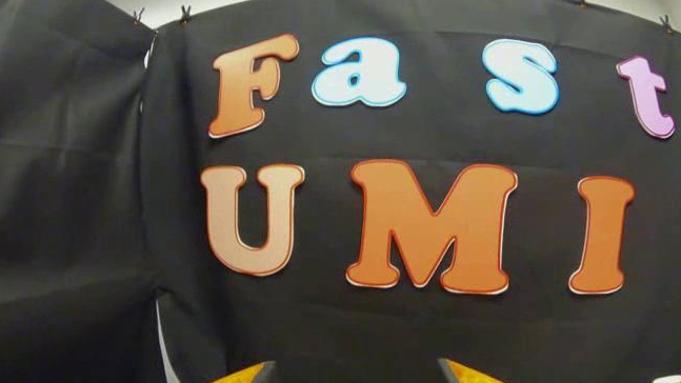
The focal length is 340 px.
Question: How much distance separates the camera from the point at (522,41)? Answer in a sentence.
Answer: I'd say 25.9 inches.

Question: Of the point at (255,161) and the point at (602,167), which is a longer way from the camera? Answer in a sentence.
Answer: I think the point at (255,161).

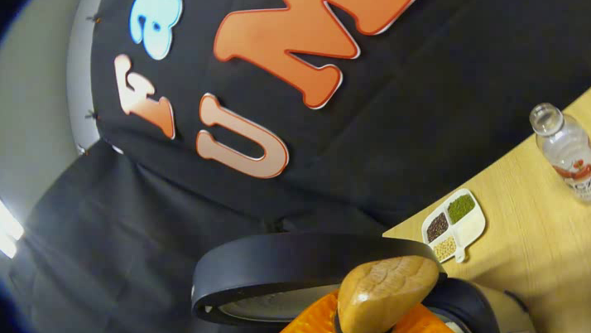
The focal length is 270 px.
Question: How much distance separates the camera from the point at (189,211)? Answer in a sentence.
Answer: I'd say 36.4 inches.

Question: Of the point at (268,197) and the point at (295,103), which is a longer way from the camera? Answer in a sentence.
Answer: I think the point at (268,197).

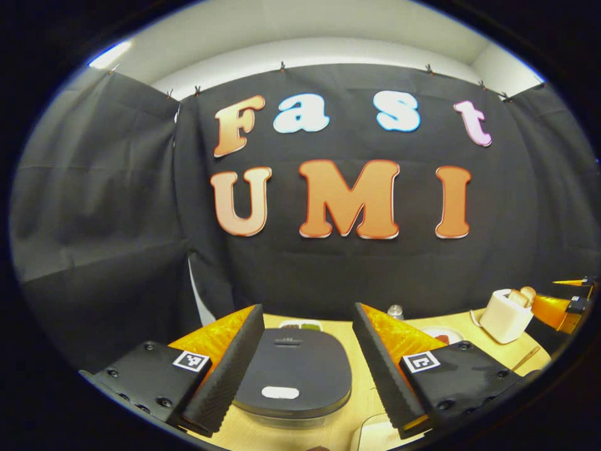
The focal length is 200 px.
Question: How much distance separates the camera from the point at (282,99)? Answer in a sentence.
Answer: I'd say 29.0 inches.

Question: Of the point at (385,276) and the point at (234,98), which is a longer way from the camera? Answer in a sentence.
Answer: I think the point at (234,98).

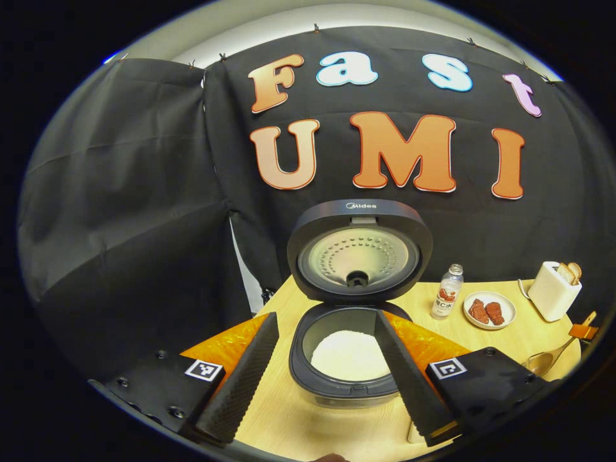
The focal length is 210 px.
Question: How much distance separates the camera from the point at (274,225)? Answer in a sentence.
Answer: I'd say 38.8 inches.

Question: Of the rice cooker located at (346,359) and the small bottle located at (447,291), which is a longer way from the camera? Answer in a sentence.
Answer: I think the small bottle.

